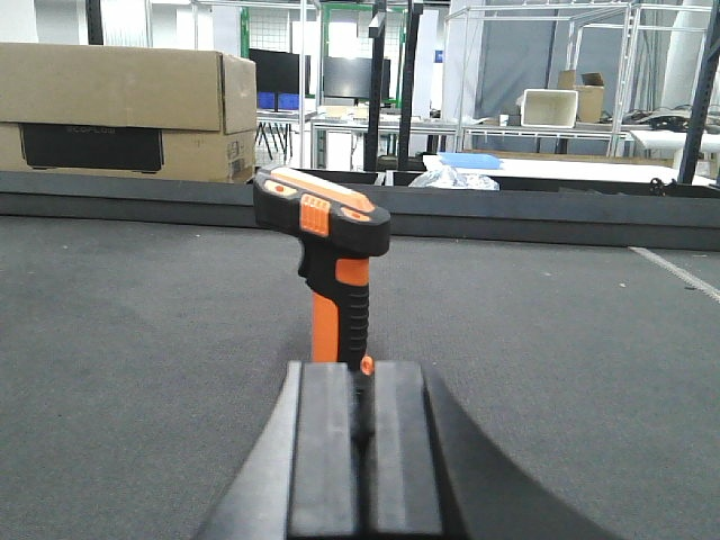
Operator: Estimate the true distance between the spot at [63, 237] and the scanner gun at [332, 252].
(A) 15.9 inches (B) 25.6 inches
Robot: B
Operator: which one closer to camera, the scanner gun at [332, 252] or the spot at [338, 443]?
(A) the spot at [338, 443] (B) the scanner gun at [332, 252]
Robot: A
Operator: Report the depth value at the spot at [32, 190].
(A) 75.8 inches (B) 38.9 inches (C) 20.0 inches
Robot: B
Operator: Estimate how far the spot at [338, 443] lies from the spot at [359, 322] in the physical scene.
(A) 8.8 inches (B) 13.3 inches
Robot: B
